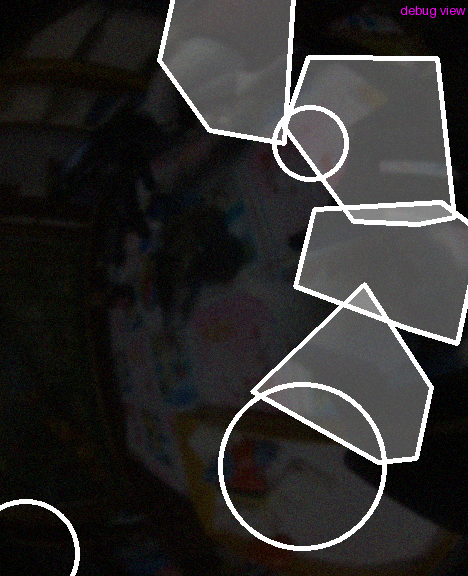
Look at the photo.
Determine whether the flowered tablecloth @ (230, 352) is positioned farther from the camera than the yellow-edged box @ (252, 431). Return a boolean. True
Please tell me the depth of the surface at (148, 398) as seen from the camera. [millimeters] 399 millimetres.
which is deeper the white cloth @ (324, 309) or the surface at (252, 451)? The surface at (252, 451).
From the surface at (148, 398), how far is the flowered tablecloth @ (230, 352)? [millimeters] 282 millimetres.
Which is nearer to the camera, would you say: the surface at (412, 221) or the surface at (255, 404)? The surface at (412, 221).
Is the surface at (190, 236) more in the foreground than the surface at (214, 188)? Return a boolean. True
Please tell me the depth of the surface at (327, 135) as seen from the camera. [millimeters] 150 millimetres.
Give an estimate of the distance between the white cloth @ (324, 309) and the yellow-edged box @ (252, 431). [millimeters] 111 millimetres.
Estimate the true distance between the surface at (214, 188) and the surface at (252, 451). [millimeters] 303 millimetres.
